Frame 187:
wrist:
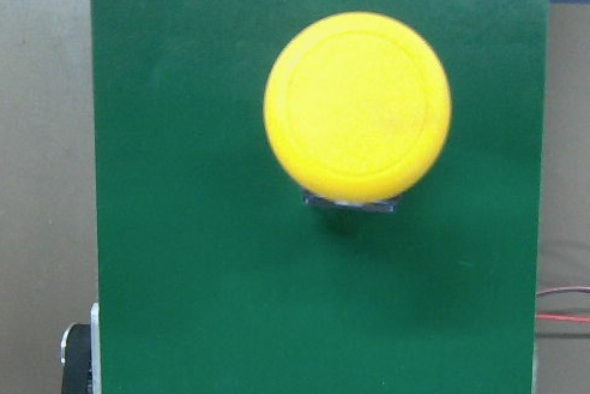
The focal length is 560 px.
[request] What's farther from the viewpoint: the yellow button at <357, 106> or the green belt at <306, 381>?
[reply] The green belt.
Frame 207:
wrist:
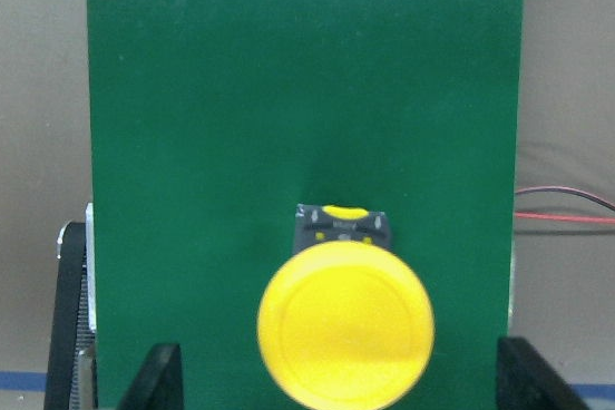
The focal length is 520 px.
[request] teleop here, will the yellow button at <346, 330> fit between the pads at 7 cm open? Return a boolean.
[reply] True
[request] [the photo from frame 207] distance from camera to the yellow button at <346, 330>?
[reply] 14.0 cm.
